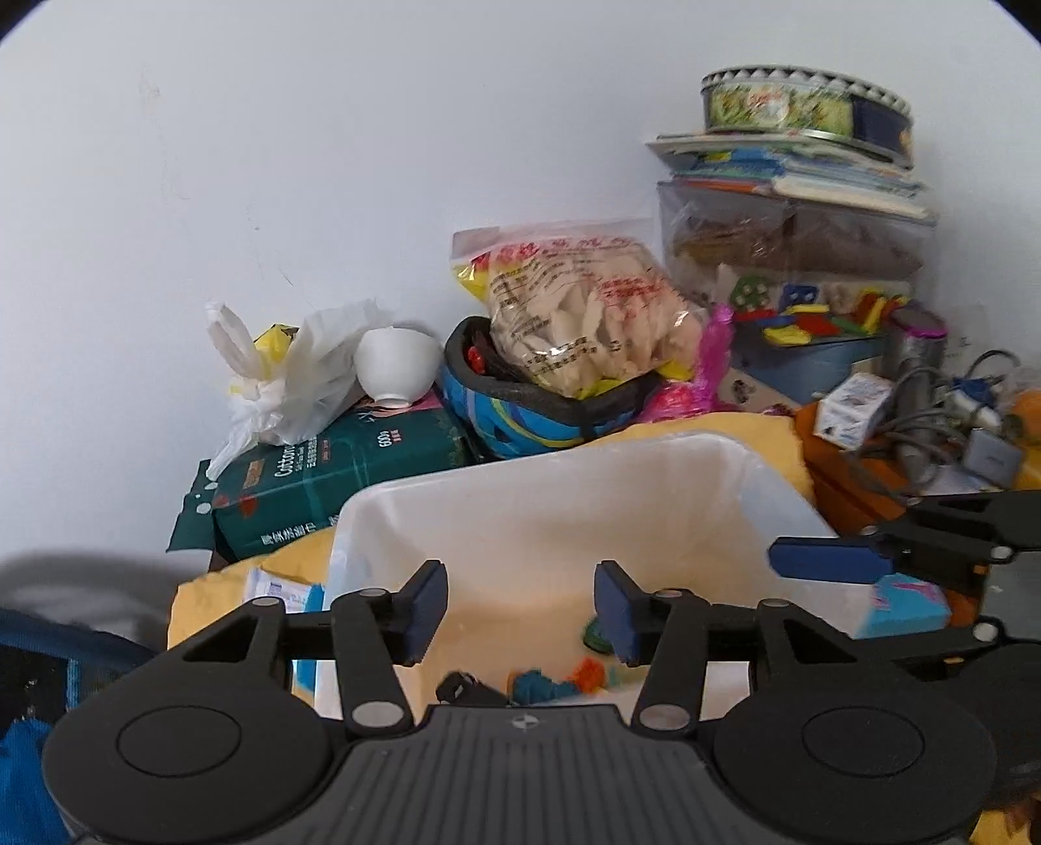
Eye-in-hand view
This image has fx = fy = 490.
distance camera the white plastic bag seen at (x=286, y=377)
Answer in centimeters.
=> 39.4 centimeters
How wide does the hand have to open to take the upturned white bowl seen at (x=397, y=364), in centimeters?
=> 8.9 centimeters
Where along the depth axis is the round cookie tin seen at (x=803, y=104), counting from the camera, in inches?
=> 11.4 inches
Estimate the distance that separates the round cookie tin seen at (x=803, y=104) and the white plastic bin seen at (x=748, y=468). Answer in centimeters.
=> 34.4 centimeters
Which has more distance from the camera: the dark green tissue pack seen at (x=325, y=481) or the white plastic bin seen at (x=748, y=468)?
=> the dark green tissue pack
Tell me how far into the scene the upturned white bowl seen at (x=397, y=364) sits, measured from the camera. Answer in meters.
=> 0.470 meters
